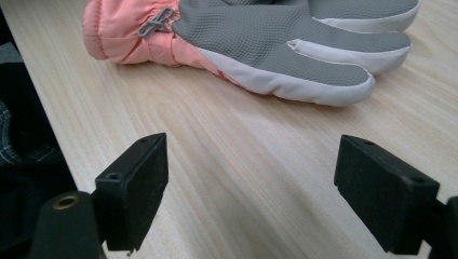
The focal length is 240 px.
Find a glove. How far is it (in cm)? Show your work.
Location: (269, 46)
Endpoints: (89, 52), (407, 52)
Apparent size = 407 - 89 = 318 px
True size ≈ 20.0 cm
Distance from the camera = focal length * true size / apparent size = 240 * 20.0 / 318 = 15.1 cm
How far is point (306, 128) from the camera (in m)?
0.14
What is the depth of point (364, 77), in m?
0.13
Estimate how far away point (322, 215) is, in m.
0.12
